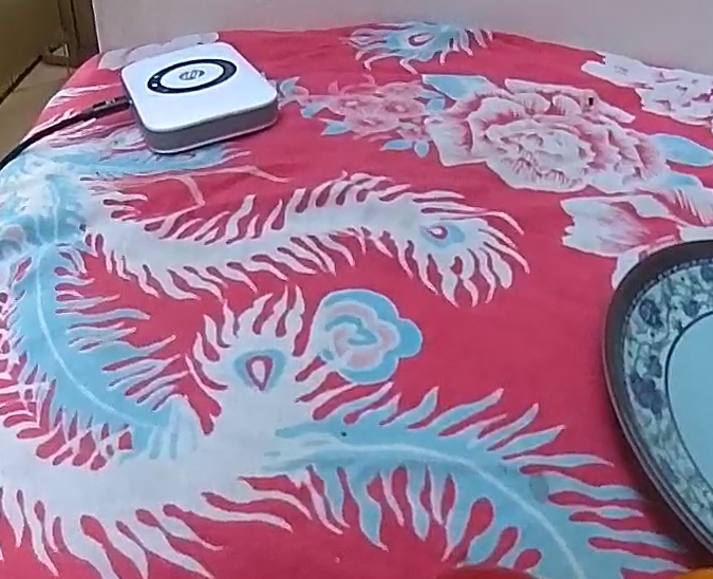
distance from camera to the surface at (120, 117)?
[a] 29.6 cm
[b] 51.8 cm
Answer: [a]
At what distance from the camera does the surface at (656, 283) appear?
[a] 19.0 cm
[b] 9.1 cm
Answer: [a]
Can you measure the surface at (78, 15) to the surface at (210, 4)?
[a] 282.0 cm
[b] 178.2 cm
Answer: [b]
Is it the case that the surface at (414, 480) lies farther from the camera than the surface at (119, 61)?
[a] Yes
[b] No
Answer: [b]
Which of the two, the surface at (520, 107) or the surface at (78, 15), is further from the camera?
[a] the surface at (520, 107)
[b] the surface at (78, 15)
Answer: [b]
Estimate how far from the lens the surface at (210, 4) is.
[a] 10.6 cm
[b] 19.5 cm
[c] 66.4 cm
[d] 36.0 cm
Answer: [d]
Distance from the surface at (119, 61) to the surface at (520, 107)?
[a] 23.2 cm
[b] 16.2 cm
Answer: [a]
